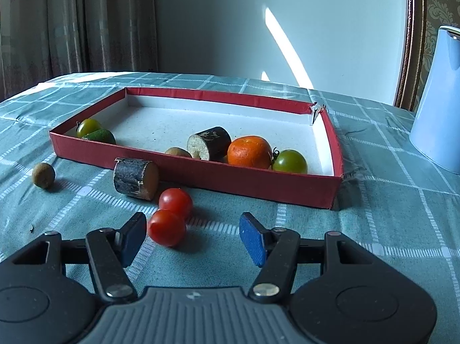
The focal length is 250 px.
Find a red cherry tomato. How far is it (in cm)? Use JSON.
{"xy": [166, 229], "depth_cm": 16.4}
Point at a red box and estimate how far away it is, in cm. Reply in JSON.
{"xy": [178, 113], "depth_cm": 37.7}
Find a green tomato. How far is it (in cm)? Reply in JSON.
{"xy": [291, 162], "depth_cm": 21.3}
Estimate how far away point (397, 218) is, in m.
0.177
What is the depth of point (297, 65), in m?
0.946
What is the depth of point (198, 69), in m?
1.234
